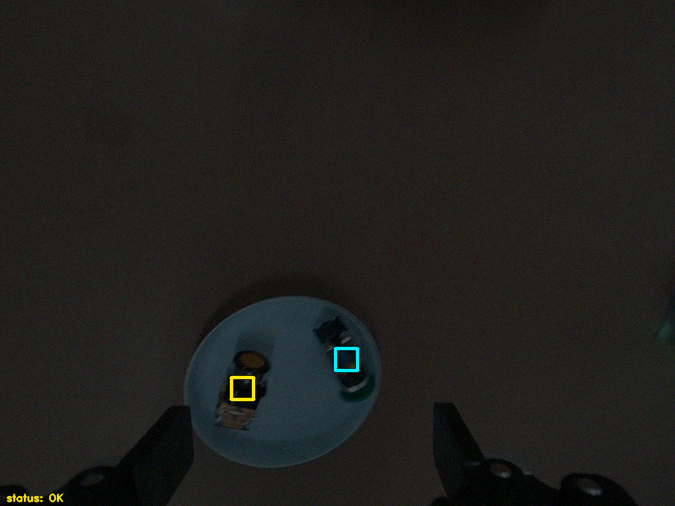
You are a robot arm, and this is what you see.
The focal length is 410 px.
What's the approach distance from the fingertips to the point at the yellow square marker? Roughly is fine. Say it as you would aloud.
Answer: Two hundred three millimetres
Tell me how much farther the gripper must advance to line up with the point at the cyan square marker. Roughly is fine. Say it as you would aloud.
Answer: Two hundred eight millimetres
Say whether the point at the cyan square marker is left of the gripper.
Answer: No
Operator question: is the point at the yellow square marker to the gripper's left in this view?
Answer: Yes
